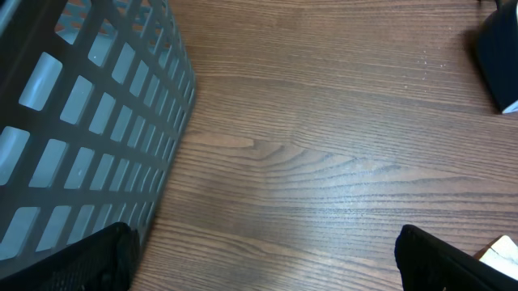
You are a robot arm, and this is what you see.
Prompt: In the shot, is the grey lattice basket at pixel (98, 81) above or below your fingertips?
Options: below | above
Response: above

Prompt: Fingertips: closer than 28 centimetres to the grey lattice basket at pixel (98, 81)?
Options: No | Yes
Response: Yes

